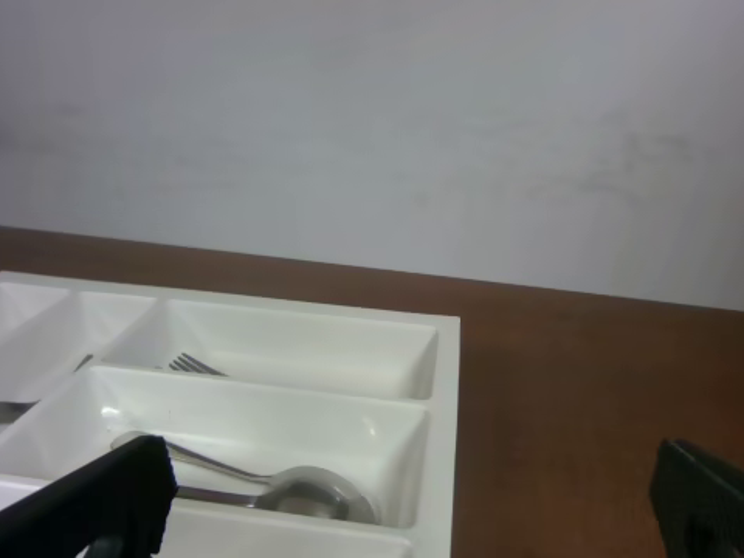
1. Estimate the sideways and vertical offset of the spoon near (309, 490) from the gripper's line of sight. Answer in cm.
6.1 left, then 17.8 down
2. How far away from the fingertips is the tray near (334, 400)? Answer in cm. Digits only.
25.0
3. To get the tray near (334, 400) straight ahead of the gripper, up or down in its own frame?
down
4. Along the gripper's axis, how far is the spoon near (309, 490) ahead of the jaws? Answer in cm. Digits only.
15.5
